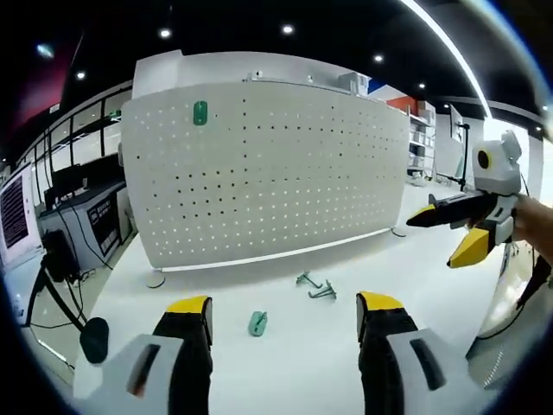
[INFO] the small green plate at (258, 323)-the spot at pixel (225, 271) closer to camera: the small green plate at (258, 323)
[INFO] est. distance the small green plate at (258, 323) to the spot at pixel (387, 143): 0.502 m
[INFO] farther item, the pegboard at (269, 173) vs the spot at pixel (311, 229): the spot at pixel (311, 229)
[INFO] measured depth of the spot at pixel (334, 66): 2.447 m
